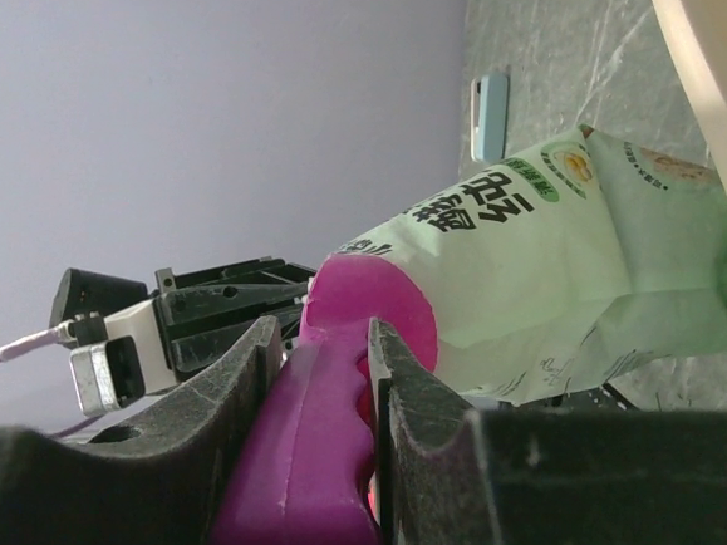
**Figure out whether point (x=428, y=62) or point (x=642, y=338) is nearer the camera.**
point (x=642, y=338)

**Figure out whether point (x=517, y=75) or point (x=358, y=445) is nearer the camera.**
point (x=358, y=445)

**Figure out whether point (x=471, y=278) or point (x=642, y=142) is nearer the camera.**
point (x=471, y=278)

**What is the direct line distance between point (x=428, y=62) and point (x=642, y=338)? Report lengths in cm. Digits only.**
63.6

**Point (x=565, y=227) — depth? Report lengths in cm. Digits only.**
24.3

